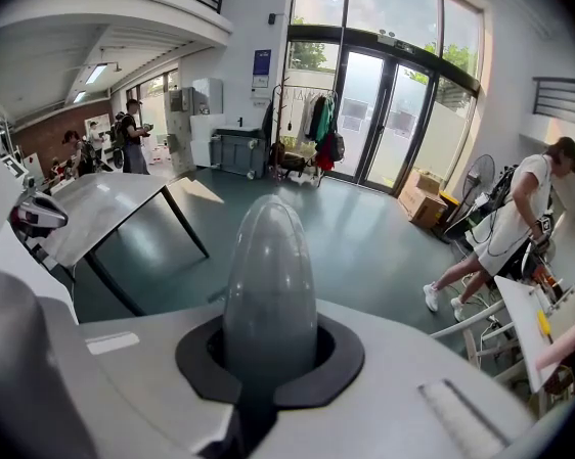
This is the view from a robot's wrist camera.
Depth to the surface at [328, 138], please. Report lengths in metres. Digits only.

2.09

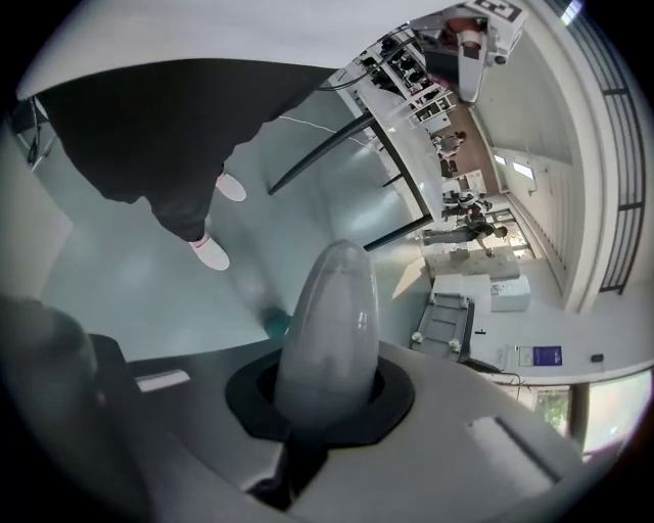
Depth to the surface at [313, 133], please. Report lengths in metres. Digits only.

1.16

